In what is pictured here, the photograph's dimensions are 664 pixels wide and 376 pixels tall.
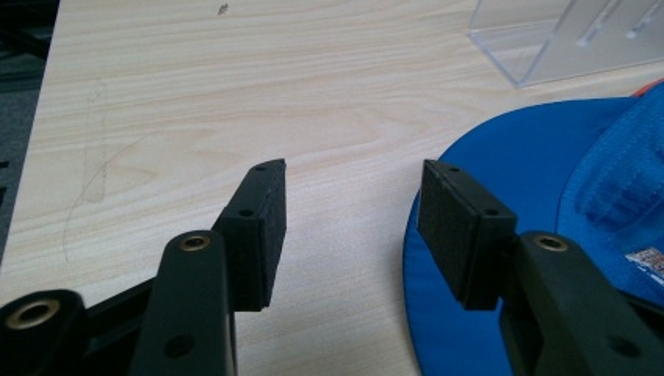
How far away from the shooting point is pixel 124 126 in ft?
0.60

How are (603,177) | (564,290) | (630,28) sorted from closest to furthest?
(564,290) → (603,177) → (630,28)

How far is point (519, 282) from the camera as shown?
0.233 ft

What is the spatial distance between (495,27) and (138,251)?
278 millimetres

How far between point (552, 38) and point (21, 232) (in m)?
0.28

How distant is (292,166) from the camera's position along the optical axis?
17.4cm

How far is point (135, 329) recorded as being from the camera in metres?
0.06

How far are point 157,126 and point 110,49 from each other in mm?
82

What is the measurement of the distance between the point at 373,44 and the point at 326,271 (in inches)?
6.63

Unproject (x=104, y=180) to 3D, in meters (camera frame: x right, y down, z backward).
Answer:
(-0.110, -0.004, -0.162)

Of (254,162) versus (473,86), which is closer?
(254,162)

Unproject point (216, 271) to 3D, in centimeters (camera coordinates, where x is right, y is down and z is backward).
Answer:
(-2.2, 1.6, -6.4)

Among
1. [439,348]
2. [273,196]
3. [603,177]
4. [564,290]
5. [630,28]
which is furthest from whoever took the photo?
[630,28]

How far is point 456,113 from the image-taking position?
0.669 ft

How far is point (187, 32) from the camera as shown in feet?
0.77

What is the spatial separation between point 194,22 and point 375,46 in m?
0.13

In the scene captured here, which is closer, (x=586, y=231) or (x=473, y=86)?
(x=586, y=231)

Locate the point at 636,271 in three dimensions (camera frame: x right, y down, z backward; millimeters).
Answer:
(123, 34, -136)

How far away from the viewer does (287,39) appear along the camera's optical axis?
0.23m

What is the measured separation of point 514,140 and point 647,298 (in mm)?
75

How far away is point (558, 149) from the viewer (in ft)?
0.48

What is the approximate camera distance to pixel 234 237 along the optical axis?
0.08 meters
